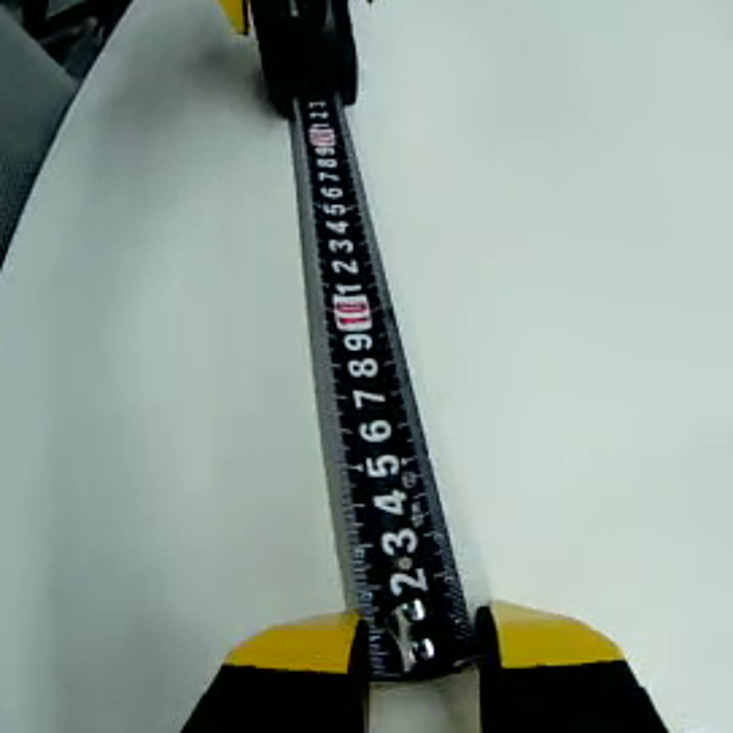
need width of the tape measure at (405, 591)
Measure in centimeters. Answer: Approx. 2.5 centimeters
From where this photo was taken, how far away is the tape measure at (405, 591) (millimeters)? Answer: Approx. 121 millimeters
